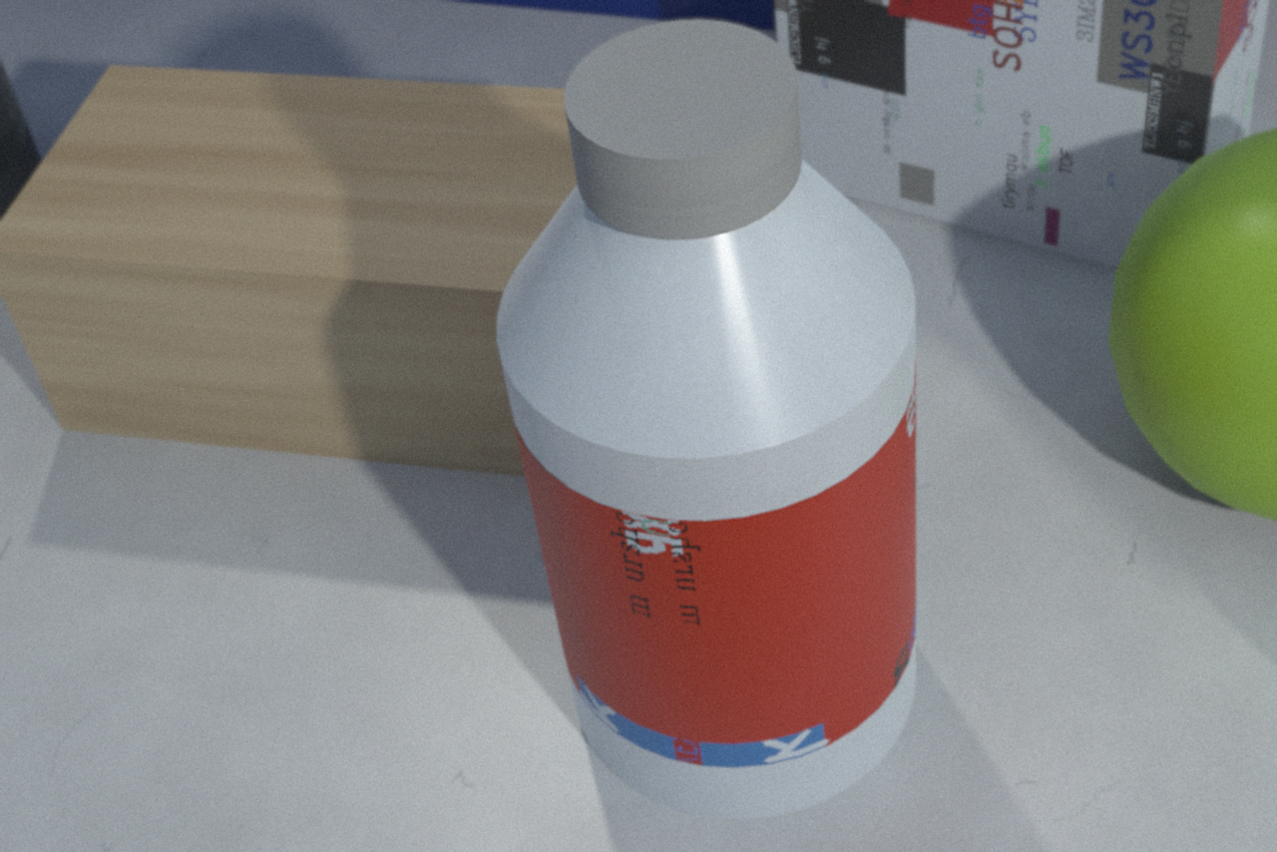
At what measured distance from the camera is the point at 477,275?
339 mm

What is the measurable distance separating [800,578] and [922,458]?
99mm

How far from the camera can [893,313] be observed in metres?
0.261

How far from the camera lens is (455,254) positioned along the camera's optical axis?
344 millimetres

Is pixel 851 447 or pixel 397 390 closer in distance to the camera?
pixel 851 447

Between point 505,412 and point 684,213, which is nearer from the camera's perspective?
point 684,213

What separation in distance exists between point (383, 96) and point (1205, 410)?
17.1 cm

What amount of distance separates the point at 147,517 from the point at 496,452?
70 millimetres

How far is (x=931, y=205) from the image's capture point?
0.408m

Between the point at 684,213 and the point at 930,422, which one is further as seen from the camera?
the point at 930,422

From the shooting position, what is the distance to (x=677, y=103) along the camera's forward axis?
0.793ft

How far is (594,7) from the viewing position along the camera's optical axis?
47.9 cm

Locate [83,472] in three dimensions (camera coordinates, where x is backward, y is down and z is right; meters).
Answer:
(-0.384, 0.009, -0.112)

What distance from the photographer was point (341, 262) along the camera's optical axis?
0.345 metres

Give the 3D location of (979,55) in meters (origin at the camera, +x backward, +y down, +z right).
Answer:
(-0.375, -0.073, 0.067)

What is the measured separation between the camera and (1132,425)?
1.192ft

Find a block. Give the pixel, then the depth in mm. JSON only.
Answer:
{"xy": [285, 260], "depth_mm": 348}

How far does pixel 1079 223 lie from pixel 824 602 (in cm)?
14.6
